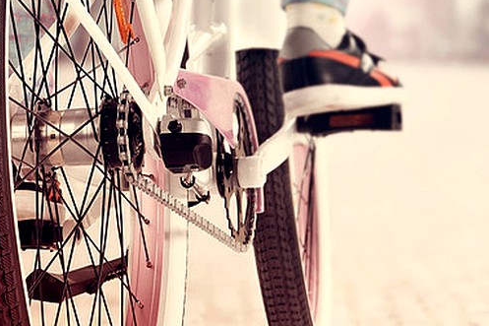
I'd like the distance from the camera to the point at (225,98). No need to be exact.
1.4 m
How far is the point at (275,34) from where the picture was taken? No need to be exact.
1.7 m
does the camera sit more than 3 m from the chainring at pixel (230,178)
no
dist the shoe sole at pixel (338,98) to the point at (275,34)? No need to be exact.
0.1 m
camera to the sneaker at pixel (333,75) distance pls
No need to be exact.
1.7 m
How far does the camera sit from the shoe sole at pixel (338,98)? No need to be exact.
1.7 m
